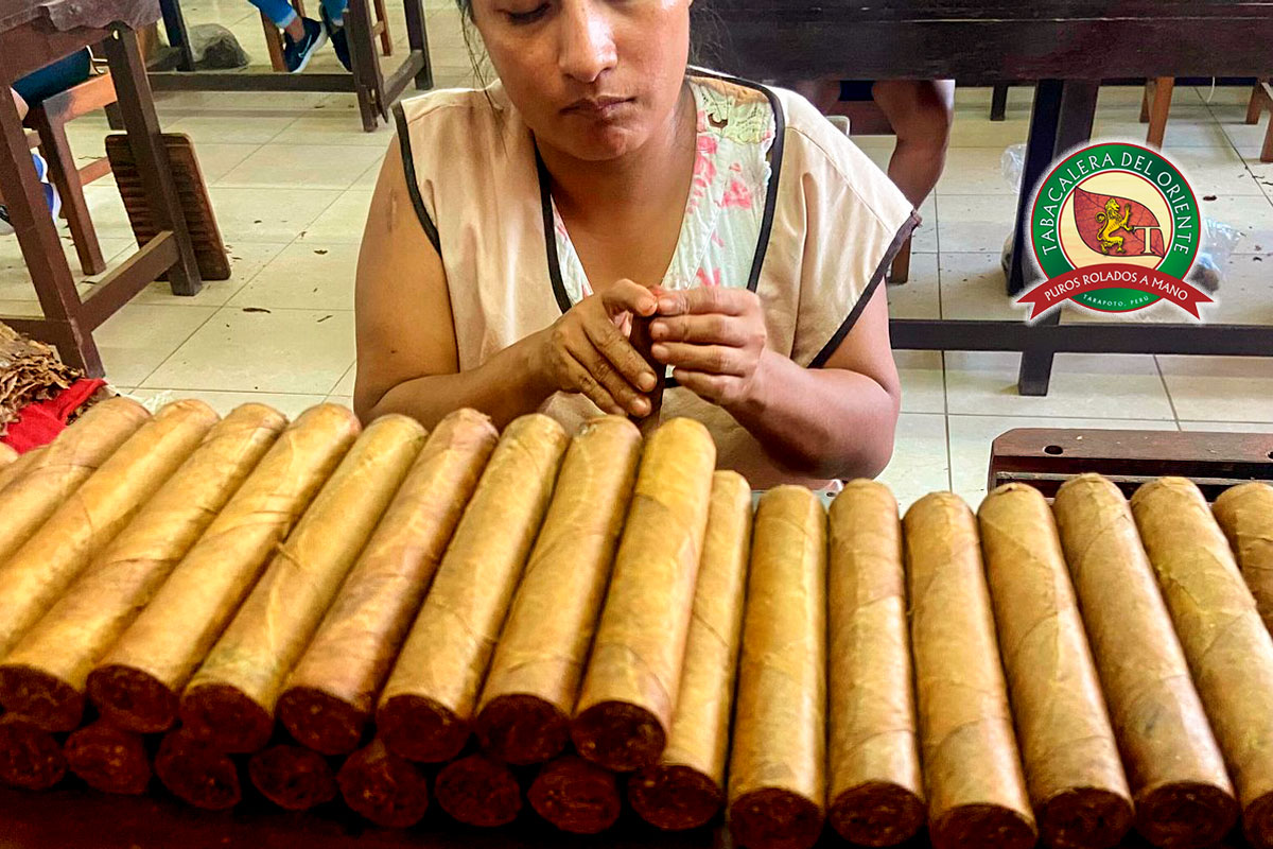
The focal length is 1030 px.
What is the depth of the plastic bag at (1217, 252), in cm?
327.5
